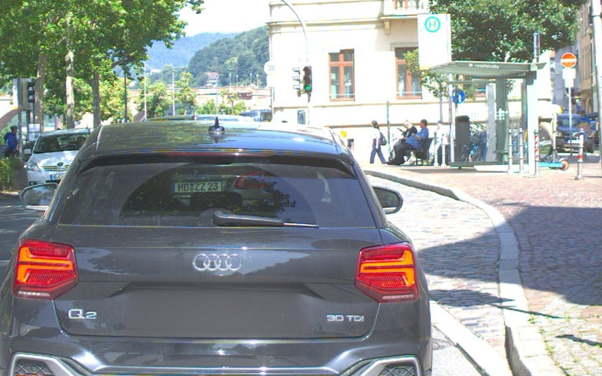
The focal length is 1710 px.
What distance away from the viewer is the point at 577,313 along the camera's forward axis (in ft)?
40.8

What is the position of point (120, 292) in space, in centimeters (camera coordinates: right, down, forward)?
(-67, 39, 634)

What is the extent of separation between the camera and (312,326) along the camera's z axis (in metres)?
6.34

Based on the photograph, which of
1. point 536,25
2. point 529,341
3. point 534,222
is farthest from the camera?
point 536,25

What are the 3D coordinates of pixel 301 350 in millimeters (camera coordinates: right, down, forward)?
(0, 596, 6294)

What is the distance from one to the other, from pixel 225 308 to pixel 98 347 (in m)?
0.50

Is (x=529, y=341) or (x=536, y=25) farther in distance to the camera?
(x=536, y=25)

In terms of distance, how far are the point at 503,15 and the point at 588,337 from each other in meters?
32.6

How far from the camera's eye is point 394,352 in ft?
21.4

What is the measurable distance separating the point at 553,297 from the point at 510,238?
648cm

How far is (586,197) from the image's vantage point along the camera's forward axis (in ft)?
84.5

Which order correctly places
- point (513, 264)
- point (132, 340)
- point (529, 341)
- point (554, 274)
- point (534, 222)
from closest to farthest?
point (132, 340) < point (529, 341) < point (554, 274) < point (513, 264) < point (534, 222)

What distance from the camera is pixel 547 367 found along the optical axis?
9469mm

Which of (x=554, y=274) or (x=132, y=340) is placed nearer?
(x=132, y=340)

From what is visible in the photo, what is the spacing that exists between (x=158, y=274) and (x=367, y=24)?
62935 mm

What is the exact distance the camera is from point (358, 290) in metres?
6.42

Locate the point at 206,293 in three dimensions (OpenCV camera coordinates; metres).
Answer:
(-0.35, 0.39, 6.35)

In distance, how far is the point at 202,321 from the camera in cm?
637

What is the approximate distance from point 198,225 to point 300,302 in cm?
65

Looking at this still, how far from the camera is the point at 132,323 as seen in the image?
248 inches

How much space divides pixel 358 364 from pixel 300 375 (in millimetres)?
246

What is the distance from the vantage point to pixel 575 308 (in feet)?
42.0

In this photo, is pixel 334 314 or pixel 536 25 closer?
pixel 334 314
